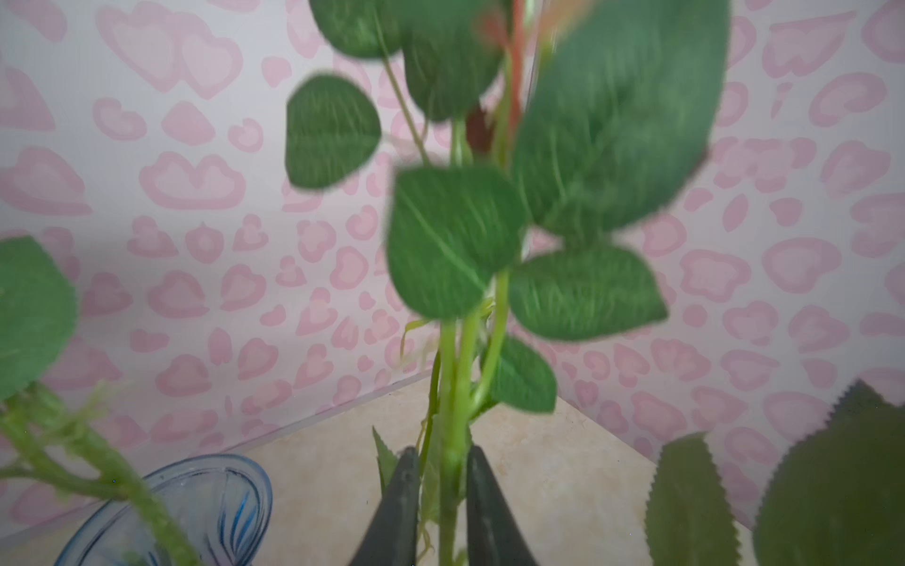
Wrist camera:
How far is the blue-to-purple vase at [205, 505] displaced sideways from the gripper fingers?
6.0 in left or so.
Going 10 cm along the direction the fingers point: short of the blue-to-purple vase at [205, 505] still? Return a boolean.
false
